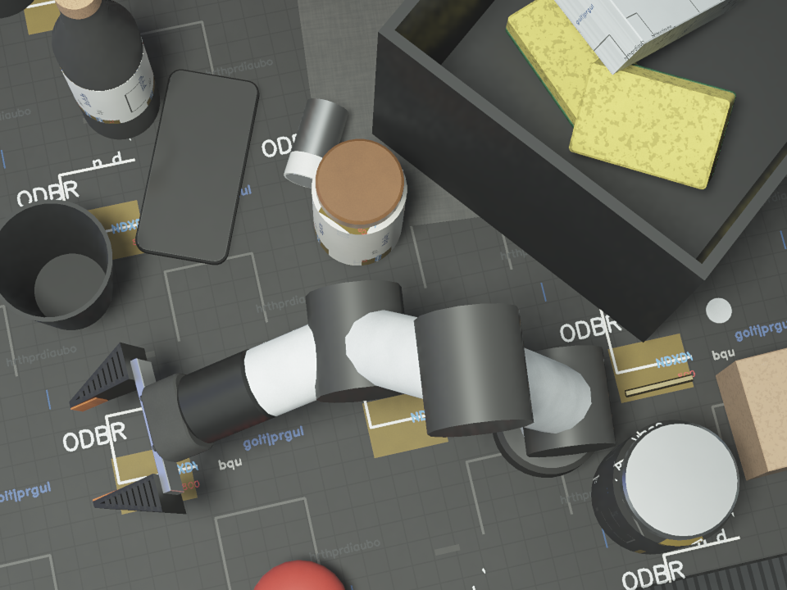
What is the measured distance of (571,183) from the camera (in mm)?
1081

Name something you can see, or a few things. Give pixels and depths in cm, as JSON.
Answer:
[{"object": "cup", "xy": [56, 265], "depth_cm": 127.2}, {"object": "battery", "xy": [315, 139], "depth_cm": 126.8}]

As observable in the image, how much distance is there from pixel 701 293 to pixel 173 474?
0.433 meters

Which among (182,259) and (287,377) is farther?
(182,259)

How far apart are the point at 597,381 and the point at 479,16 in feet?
1.114

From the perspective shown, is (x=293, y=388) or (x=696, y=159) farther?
(x=696, y=159)

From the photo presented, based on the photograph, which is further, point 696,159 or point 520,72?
point 520,72

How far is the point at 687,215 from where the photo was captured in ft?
4.251

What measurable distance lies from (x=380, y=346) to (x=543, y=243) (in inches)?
10.56

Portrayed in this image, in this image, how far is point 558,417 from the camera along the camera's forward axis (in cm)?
107.3

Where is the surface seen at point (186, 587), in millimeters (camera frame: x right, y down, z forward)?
(-149, 211, 1231)

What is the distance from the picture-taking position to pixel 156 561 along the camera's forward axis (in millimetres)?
1234

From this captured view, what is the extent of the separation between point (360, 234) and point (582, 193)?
0.176m

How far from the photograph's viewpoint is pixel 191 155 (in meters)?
1.288

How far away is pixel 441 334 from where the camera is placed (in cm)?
94.7

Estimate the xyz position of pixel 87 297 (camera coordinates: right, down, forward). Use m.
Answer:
(-0.228, 0.002, 1.268)

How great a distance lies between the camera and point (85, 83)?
1.171 meters

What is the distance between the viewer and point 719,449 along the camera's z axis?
1134 millimetres
